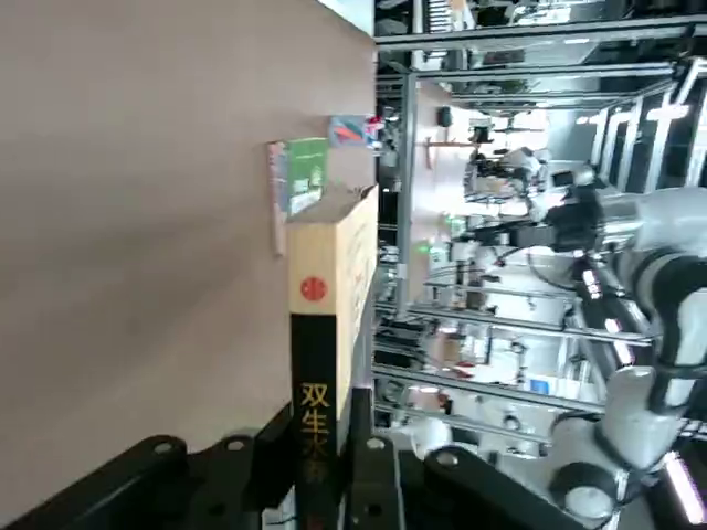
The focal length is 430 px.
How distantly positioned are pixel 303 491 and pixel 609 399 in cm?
79.6

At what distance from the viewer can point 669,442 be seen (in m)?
0.69

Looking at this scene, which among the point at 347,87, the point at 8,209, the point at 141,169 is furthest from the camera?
the point at 347,87

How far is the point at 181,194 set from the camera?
63.7cm

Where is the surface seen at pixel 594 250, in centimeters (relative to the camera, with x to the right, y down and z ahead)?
(36.7, -3.2, 65.3)

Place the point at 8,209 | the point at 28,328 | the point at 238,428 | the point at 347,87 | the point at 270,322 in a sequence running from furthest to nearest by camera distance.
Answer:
1. the point at 347,87
2. the point at 270,322
3. the point at 238,428
4. the point at 28,328
5. the point at 8,209

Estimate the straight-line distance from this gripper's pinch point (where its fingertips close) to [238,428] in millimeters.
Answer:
785

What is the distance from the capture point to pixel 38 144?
1.427ft

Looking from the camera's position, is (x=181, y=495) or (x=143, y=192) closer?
(x=181, y=495)

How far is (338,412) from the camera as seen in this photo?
0.10m

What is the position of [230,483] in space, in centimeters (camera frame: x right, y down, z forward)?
(-2.6, 4.4, 8.9)

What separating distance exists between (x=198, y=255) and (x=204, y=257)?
0.02 m

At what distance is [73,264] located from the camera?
0.49 metres

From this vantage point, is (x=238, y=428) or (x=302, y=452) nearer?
(x=302, y=452)

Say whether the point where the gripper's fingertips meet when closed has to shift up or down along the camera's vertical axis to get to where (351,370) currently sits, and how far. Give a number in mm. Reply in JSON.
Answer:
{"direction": "up", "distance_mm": 22}

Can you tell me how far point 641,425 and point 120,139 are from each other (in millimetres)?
879

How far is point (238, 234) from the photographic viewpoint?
2.575 feet

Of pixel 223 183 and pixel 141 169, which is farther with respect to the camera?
pixel 223 183

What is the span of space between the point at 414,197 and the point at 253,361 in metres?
1.51

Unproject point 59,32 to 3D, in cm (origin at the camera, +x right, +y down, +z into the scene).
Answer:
(-30.9, -24.9, 44.3)

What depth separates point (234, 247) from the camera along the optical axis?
2.552 feet

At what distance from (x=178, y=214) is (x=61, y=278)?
198 mm

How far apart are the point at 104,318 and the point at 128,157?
0.21m

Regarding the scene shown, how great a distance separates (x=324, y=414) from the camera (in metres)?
0.10

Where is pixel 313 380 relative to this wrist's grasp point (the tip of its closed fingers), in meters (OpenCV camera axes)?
(-0.002, -0.025, -0.056)

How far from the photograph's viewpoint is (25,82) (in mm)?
419

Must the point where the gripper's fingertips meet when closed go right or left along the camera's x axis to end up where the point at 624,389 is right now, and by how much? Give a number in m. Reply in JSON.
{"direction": "right", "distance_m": 0.456}
